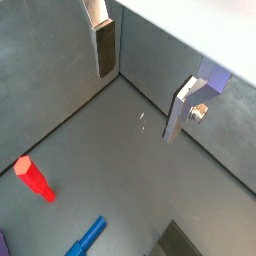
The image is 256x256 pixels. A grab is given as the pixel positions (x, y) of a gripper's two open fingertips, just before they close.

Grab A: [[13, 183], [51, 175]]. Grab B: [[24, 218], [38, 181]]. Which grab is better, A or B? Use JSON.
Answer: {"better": "A", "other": "finger_hits_object"}

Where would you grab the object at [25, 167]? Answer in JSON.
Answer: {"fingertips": [[20, 193], [45, 163]]}

